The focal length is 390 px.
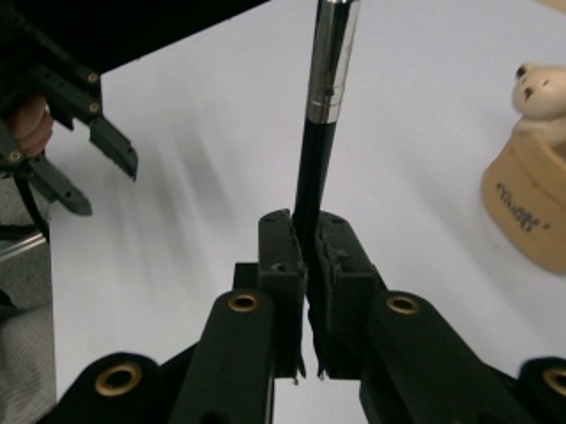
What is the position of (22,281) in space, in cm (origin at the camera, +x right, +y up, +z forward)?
(-82.5, -22.1, 115.7)

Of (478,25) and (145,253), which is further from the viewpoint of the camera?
(478,25)

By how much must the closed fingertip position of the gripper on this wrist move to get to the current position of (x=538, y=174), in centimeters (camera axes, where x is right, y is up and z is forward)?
(12.4, 2.7, 8.4)

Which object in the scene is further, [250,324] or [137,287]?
[137,287]

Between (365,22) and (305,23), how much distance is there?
0.221 feet

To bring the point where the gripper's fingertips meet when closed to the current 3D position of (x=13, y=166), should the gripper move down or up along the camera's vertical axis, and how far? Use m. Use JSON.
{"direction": "up", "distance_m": 0.034}

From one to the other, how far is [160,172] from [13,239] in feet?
4.059

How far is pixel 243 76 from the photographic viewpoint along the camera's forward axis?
402mm

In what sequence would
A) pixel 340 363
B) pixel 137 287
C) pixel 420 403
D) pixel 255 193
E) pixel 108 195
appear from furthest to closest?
1. pixel 108 195
2. pixel 255 193
3. pixel 137 287
4. pixel 340 363
5. pixel 420 403

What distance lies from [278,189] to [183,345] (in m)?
0.135

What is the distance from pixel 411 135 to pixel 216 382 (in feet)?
0.954

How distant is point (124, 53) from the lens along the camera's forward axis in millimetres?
532

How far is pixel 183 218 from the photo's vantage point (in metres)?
0.312

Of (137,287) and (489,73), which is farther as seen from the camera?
(489,73)

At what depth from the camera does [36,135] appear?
26.5 centimetres

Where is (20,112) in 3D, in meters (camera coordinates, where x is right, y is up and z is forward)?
(-0.173, 0.066, 0.242)

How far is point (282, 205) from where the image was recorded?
11.68 inches

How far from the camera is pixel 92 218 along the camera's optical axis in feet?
1.096

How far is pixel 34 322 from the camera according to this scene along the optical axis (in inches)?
15.58

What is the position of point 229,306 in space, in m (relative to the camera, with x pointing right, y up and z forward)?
(-0.010, -0.017, 0.070)

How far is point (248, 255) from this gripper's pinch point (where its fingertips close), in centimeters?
16.9

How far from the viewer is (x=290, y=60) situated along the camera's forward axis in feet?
1.313

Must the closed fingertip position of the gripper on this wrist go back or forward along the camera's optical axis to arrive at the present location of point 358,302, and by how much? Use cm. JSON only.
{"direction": "back", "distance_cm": 3.6}

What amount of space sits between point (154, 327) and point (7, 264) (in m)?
1.264

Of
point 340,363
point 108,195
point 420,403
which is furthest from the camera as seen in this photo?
point 108,195

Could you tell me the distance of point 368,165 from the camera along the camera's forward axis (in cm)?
30.0

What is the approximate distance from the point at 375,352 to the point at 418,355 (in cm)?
1.5
